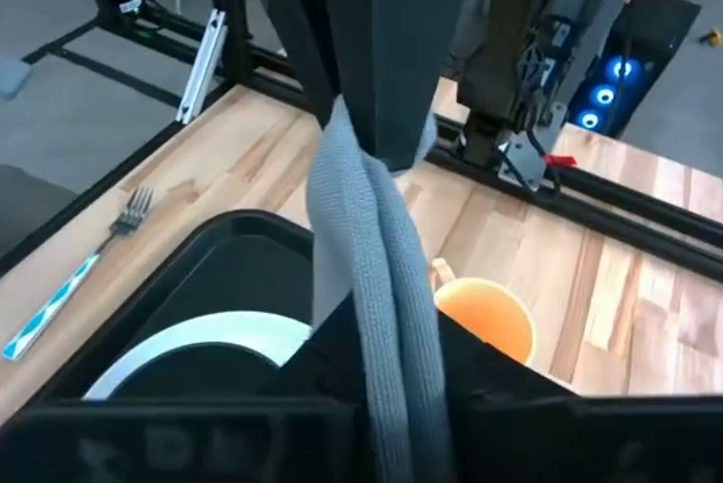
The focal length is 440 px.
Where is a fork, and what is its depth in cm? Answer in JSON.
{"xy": [132, 215], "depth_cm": 49.4}
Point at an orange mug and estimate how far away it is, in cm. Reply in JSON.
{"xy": [474, 300], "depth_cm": 37.1}
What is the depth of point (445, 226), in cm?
51.6
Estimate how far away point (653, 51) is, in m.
1.464
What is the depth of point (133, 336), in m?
0.413
